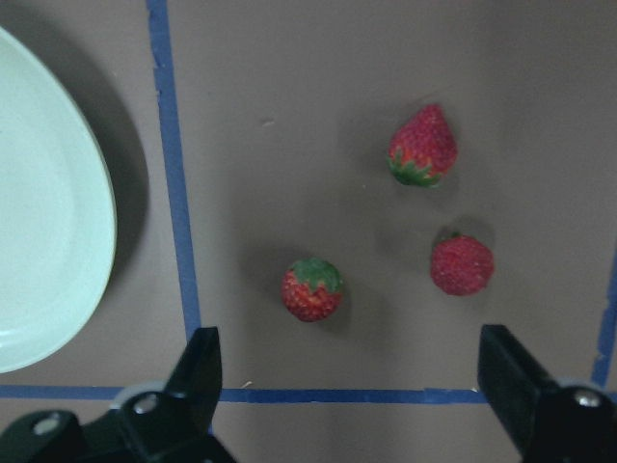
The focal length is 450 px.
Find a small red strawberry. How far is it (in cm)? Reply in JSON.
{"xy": [422, 149], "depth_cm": 20.0}
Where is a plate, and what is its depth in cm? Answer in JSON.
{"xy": [56, 193], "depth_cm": 23.1}
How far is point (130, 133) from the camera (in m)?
0.23
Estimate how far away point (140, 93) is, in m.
0.22
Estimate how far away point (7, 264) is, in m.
0.24
